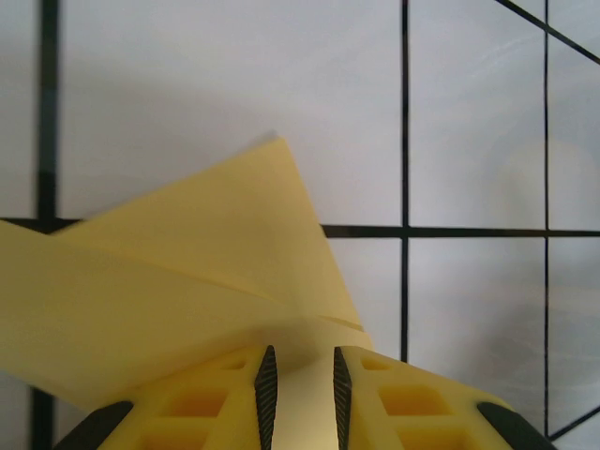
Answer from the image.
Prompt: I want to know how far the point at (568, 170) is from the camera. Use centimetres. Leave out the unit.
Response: 19.1

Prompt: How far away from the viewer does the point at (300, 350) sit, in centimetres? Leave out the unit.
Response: 10.2

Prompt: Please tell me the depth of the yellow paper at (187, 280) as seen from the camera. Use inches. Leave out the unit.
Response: 3.4

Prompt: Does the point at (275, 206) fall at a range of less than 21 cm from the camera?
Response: yes

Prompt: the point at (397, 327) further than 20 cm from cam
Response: no

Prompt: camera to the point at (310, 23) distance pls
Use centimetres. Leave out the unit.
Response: 10.4

